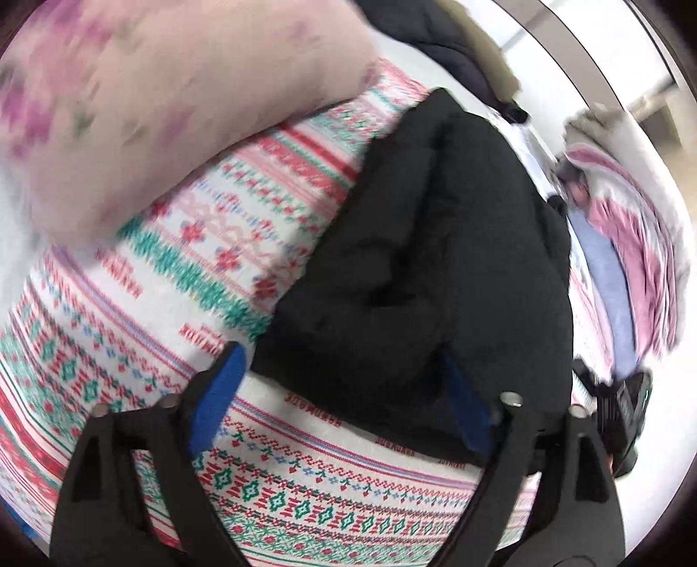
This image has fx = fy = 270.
Relative to the camera, point <427, 495> is deeper than point <187, 300> by 0.9 inches.
The distance from the camera to point <249, 56> is 3.2 inches.
Between point <188, 417> and point <542, 119>, the one closer to the camera is point <188, 417>.
Seen from the camera, point <427, 62> lies at a depth of 16.9 inches.
The image puts point <346, 491> at a depth of 5.0 inches.
Measured point to point, point <427, 495> and point <187, 300> are 8.6 inches apart.
The distance separating point <542, 119> and point <427, 62> is roughly 61.3 inches.
